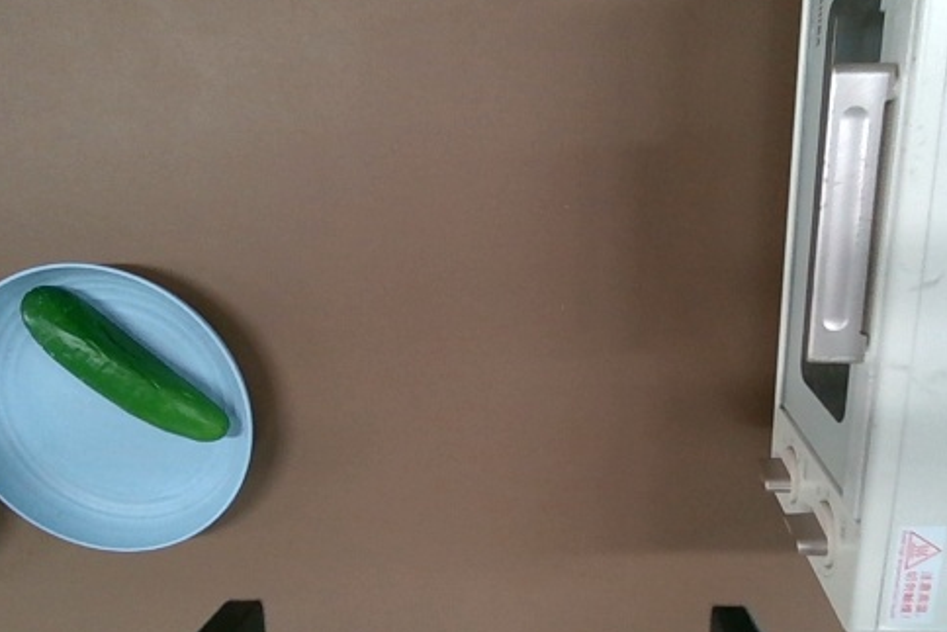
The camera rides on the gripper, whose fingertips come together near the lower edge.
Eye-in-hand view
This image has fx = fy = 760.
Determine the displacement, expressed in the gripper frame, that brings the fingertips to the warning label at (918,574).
right 190 millimeters, down 85 millimeters, forward 204 millimeters
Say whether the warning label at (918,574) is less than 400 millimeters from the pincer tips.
yes
